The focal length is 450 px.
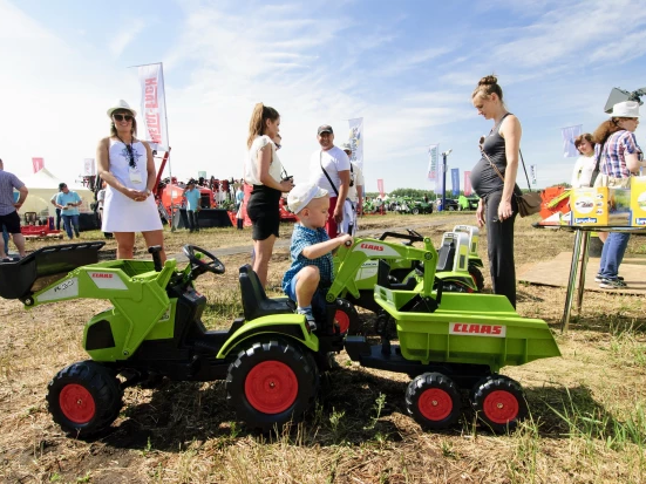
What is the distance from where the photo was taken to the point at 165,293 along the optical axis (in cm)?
245

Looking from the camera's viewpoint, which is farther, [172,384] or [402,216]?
[402,216]

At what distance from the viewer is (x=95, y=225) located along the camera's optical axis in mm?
19244

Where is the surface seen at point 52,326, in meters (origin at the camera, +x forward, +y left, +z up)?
(4.45, 2.64, -0.82)

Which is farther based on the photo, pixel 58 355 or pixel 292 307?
pixel 58 355

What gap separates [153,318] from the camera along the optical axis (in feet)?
7.96

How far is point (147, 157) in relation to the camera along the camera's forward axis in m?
4.10

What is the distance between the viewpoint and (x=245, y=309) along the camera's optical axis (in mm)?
2555

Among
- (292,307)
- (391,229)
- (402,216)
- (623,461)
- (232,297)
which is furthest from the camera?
(402,216)

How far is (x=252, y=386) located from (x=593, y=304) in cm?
398

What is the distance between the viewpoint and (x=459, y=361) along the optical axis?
93.5 inches

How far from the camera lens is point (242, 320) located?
272 cm

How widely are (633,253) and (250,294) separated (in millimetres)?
8306

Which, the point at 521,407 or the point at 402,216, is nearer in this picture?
the point at 521,407

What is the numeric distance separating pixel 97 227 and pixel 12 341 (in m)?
16.9

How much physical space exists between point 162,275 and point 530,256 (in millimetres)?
7867

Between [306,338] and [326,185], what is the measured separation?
10.1 feet

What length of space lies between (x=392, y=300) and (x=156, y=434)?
4.75 ft

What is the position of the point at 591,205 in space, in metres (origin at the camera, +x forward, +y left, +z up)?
(3.67, -2.18, 0.30)

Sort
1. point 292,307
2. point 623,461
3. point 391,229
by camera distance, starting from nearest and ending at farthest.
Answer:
1. point 623,461
2. point 292,307
3. point 391,229

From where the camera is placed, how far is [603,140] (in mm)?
5034

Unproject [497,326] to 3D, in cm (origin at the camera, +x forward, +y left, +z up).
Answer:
(227, -88, -42)

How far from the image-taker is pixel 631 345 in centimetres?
333
